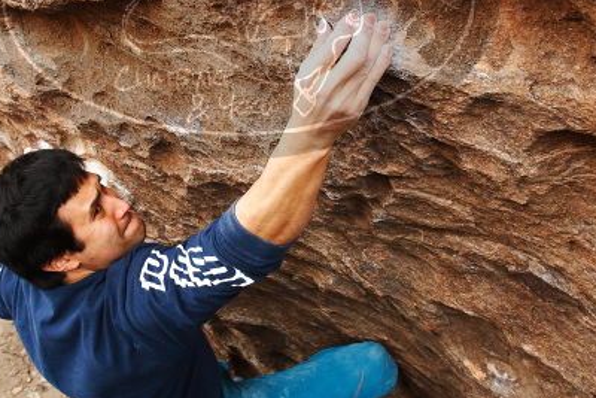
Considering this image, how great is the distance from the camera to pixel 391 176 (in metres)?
1.49

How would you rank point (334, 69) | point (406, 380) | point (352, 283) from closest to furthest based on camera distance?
point (334, 69), point (352, 283), point (406, 380)

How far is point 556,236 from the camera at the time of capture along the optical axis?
4.51 ft

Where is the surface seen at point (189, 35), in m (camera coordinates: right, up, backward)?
(-0.25, 0.37, -1.48)

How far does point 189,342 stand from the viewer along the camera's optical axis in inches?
61.0

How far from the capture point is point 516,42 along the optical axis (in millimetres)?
1193

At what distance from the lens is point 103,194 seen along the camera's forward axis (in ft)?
4.61

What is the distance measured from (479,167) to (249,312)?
4.08ft

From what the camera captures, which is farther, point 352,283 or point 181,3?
point 352,283

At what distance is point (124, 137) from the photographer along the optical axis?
5.88 ft

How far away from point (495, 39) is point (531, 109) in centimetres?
14

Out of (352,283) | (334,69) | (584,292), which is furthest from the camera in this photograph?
(352,283)

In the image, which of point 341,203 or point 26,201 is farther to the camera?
point 341,203

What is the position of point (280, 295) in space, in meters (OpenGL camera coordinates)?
(-0.06, -0.31, -2.17)

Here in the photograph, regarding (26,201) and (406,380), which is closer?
(26,201)

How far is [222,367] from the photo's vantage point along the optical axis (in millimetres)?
2077

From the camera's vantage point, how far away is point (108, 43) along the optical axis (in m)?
1.63

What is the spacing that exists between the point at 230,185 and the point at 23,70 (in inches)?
26.4

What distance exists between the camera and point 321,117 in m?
1.18

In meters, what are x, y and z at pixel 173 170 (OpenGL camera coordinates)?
(-0.34, 0.08, -1.80)

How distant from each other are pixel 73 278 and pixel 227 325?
119 cm

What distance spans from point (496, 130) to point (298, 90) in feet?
1.23

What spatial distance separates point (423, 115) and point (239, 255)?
1.50 ft
